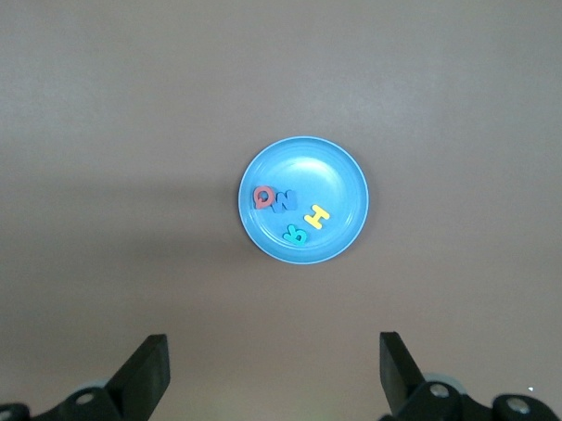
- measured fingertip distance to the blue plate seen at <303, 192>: 40.7 centimeters
